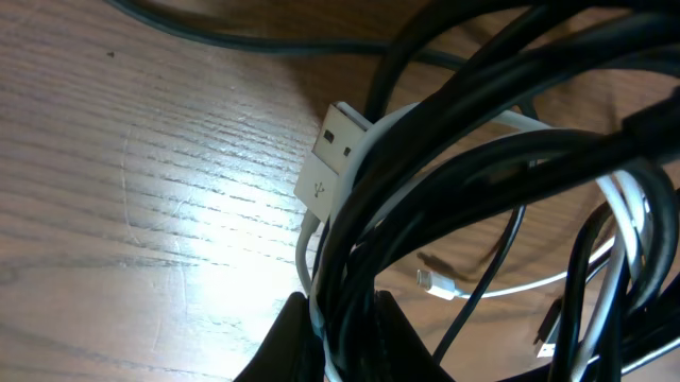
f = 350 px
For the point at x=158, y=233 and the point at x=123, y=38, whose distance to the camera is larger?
Looking at the point at x=158, y=233 and the point at x=123, y=38, the one further back is the point at x=158, y=233.
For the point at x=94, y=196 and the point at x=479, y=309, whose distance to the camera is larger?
Looking at the point at x=94, y=196 and the point at x=479, y=309, the one further back is the point at x=479, y=309.
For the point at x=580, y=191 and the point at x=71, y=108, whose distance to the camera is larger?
Looking at the point at x=580, y=191 and the point at x=71, y=108, the one further back is the point at x=580, y=191.
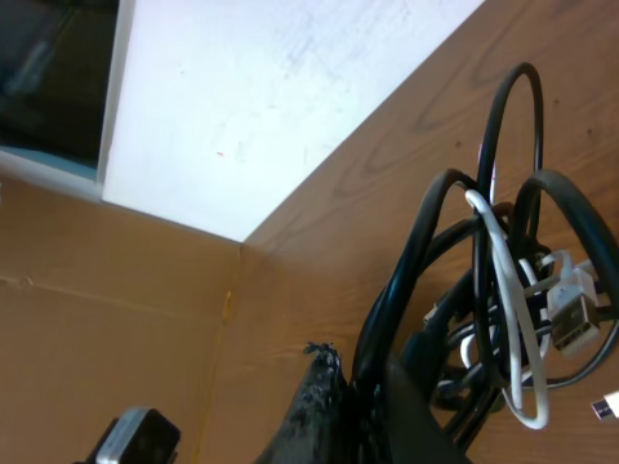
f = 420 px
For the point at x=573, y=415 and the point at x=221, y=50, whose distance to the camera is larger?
Looking at the point at x=573, y=415 and the point at x=221, y=50, the one further back is the point at x=221, y=50.
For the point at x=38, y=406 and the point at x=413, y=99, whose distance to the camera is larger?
Looking at the point at x=38, y=406 and the point at x=413, y=99, the one further back is the point at x=38, y=406.
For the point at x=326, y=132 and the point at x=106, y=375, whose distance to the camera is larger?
Looking at the point at x=326, y=132 and the point at x=106, y=375, the one further back is the point at x=106, y=375.
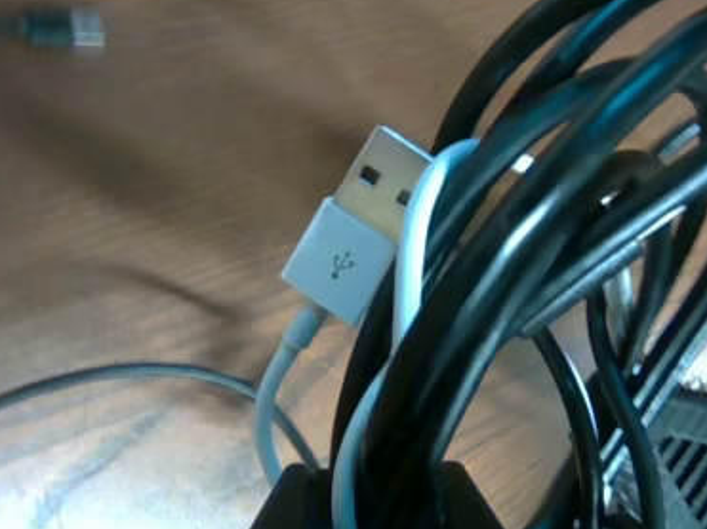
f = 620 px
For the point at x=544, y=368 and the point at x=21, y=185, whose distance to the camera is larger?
Looking at the point at x=544, y=368 and the point at x=21, y=185, the one further back is the point at x=544, y=368.
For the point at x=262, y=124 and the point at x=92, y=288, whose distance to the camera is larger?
Looking at the point at x=262, y=124 and the point at x=92, y=288, the one further back is the point at x=262, y=124.
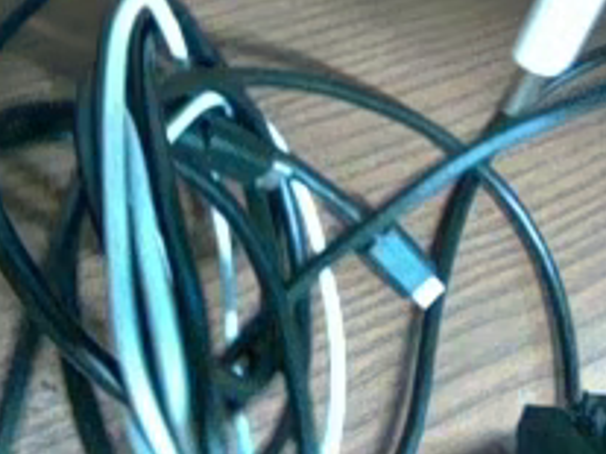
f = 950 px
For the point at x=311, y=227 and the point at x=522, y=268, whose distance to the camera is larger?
Looking at the point at x=311, y=227 and the point at x=522, y=268, the one further back is the point at x=522, y=268.
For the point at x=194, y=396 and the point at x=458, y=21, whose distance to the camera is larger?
Looking at the point at x=194, y=396 and the point at x=458, y=21, the one further back is the point at x=458, y=21.
